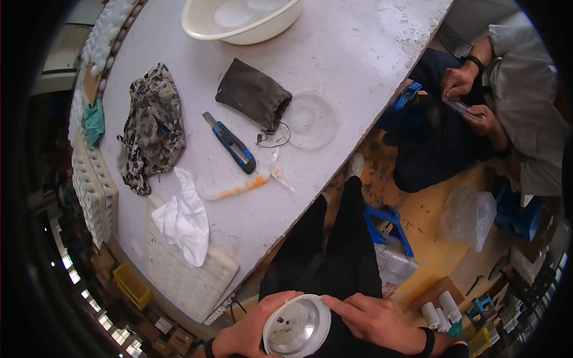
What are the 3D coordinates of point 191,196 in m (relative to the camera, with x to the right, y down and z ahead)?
(-0.277, 0.047, 0.423)

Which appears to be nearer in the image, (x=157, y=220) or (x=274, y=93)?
(x=274, y=93)

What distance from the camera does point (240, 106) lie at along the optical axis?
1.114 ft

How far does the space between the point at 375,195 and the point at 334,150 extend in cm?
91.1

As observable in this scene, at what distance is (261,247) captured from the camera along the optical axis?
0.445m

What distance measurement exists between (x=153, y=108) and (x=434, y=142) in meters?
0.813

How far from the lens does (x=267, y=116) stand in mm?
320

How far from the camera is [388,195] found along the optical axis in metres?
1.123

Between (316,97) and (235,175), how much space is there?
9.68 inches

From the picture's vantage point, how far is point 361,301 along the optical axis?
188mm

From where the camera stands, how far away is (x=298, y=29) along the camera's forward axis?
0.303m

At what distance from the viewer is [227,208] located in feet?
1.421

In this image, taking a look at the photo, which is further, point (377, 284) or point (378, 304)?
point (377, 284)

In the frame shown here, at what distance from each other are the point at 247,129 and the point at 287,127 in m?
0.088

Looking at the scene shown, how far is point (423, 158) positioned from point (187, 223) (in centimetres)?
74.4

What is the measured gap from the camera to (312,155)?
0.369m

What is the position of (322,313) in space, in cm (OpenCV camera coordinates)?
(4.0, 20.9, 22.8)

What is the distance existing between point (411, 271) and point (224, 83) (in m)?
0.900

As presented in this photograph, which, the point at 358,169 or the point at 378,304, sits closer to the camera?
the point at 378,304

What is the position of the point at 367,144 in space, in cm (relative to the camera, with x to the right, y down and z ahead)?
(43.6, -21.2, 106.7)

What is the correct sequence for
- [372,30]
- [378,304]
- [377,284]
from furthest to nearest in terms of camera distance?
[377,284], [372,30], [378,304]

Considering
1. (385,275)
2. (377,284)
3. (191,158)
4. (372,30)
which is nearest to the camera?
(372,30)

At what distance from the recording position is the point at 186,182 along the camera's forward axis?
431 mm
